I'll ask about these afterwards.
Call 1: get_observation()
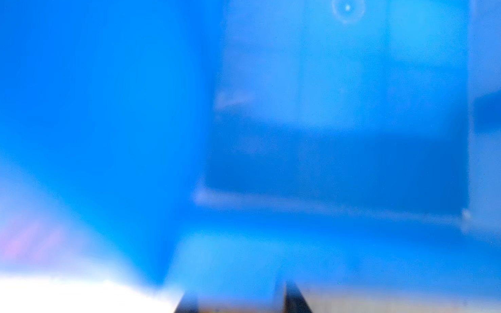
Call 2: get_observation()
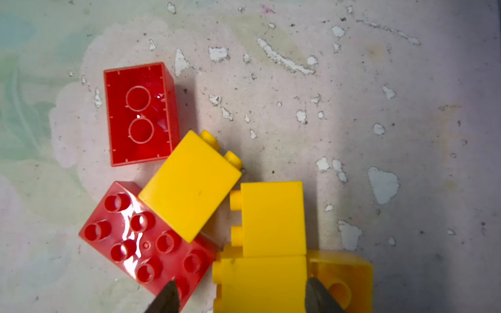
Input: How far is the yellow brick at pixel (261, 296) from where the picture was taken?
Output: About 106 mm
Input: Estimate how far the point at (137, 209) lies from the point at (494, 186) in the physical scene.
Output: About 211 mm
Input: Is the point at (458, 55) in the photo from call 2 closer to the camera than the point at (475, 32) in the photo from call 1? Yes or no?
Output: No
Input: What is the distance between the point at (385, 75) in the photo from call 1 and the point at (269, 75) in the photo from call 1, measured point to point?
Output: About 55 mm
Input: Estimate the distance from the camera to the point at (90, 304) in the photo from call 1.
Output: About 101 mm
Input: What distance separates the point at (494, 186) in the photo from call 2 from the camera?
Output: About 151 mm
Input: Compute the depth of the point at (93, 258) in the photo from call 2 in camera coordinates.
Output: About 128 mm
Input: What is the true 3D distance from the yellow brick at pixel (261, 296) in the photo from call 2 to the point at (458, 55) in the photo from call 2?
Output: About 187 mm
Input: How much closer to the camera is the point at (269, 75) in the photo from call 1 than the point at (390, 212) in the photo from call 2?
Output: 37 mm
